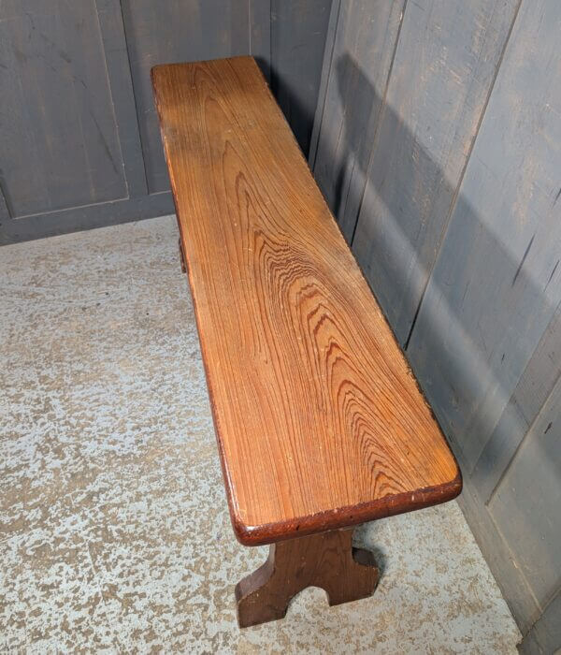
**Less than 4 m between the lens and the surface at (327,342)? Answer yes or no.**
Yes.

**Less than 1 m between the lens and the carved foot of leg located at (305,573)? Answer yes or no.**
No.

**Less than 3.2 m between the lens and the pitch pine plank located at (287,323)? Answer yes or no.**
Yes.

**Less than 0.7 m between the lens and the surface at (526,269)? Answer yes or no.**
No.

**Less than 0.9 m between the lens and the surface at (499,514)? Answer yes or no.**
No.

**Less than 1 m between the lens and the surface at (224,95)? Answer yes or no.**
No.

